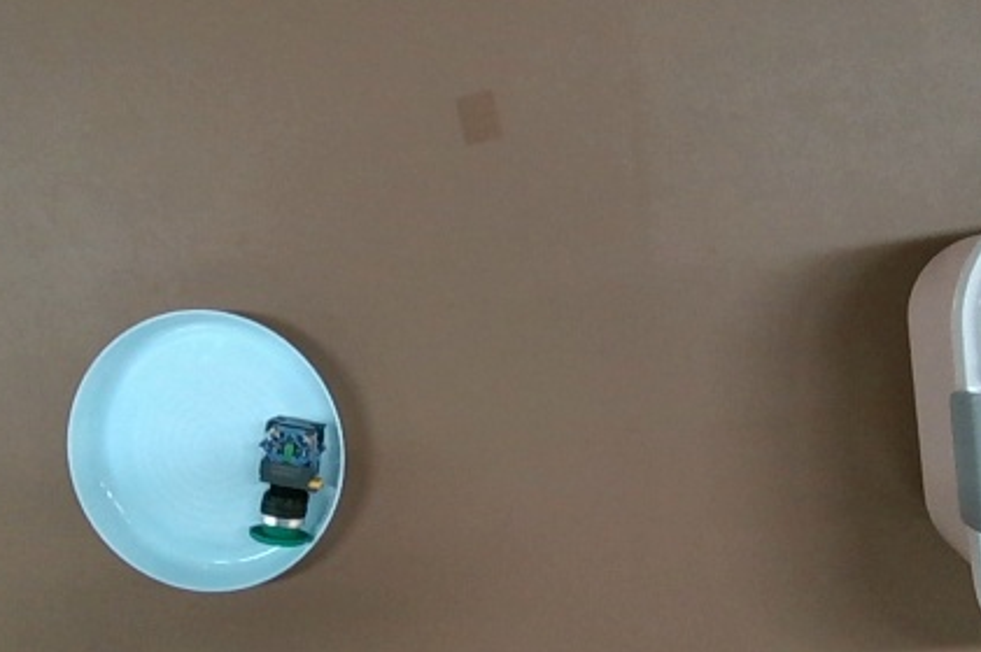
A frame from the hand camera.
How broad is the pale blue plate near (171,408), in mm?
Answer: 180 mm.
